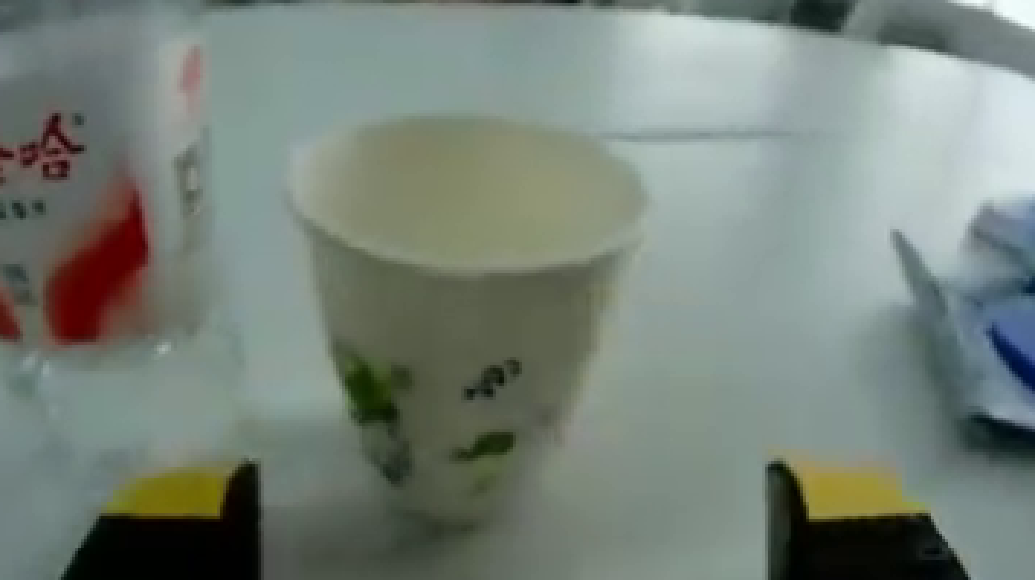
(1) Which direction on screen, down or up, brings the paper cup to the small bottle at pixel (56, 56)?
Solution: Up
(2) Toward the small bottle: must the paper cup shift left or right in the frame?
Solution: Left
(3) Estimate the width of the paper cup: is it below 10 centimetres?
Solution: Yep
(4) Is the small bottle positioned nearer to the camera than the paper cup, or farther away from it? Answer with closer or farther.
Solution: Closer
